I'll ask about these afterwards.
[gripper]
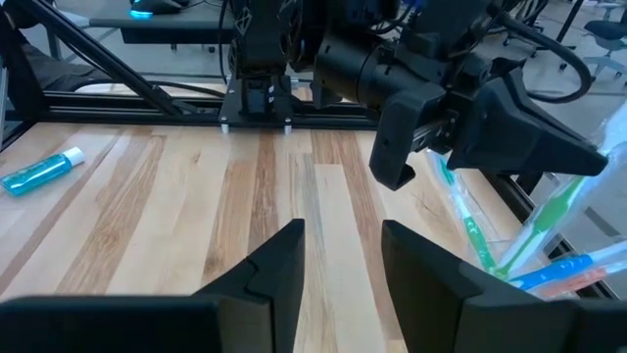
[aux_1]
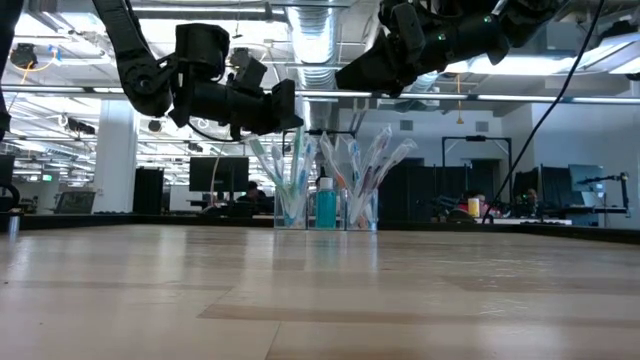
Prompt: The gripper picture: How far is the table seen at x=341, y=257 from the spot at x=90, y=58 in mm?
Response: My estimate is 464mm.

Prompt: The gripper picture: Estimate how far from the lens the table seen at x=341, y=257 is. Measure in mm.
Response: Estimated at 359mm.

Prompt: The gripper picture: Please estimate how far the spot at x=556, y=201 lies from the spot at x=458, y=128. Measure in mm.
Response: 83mm

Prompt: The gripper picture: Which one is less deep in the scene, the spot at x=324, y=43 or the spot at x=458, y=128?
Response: The spot at x=458, y=128 is nearer the lens.

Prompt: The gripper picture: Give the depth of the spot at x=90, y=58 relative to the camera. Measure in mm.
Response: It's 468mm away.

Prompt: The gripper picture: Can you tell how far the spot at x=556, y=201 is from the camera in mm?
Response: Estimated at 205mm.

